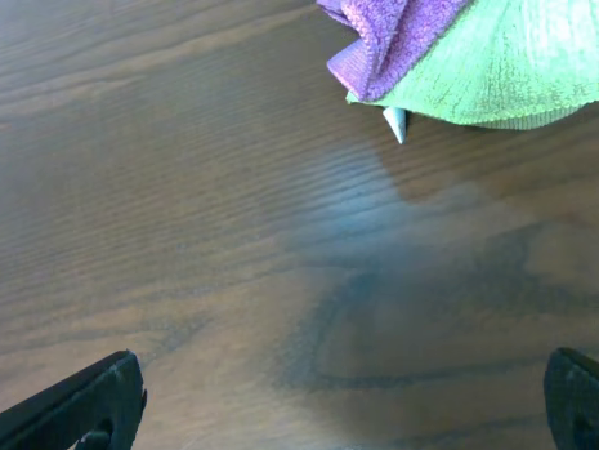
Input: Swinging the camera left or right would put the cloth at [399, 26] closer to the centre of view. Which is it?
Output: right
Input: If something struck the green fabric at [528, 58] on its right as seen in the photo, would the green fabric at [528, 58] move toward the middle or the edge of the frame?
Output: the middle
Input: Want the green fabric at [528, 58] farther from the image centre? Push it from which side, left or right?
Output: left
